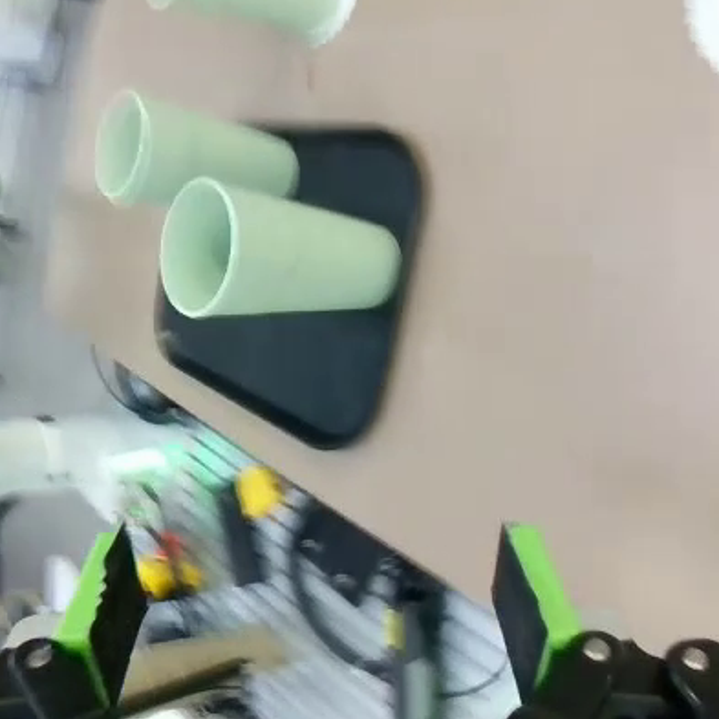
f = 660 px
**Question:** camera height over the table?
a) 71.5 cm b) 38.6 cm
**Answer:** b)

